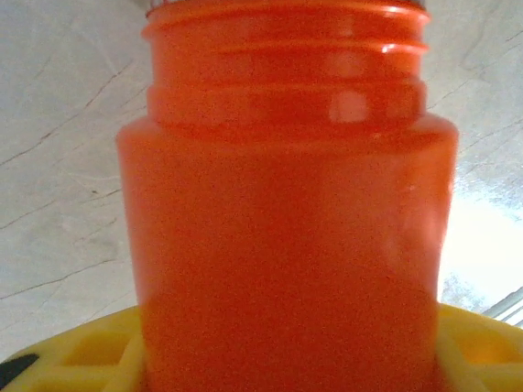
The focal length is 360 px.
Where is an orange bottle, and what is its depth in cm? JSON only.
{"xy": [288, 162], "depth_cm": 4.6}
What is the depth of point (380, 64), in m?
0.053
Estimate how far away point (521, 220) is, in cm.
21.3
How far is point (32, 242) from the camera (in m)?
0.100
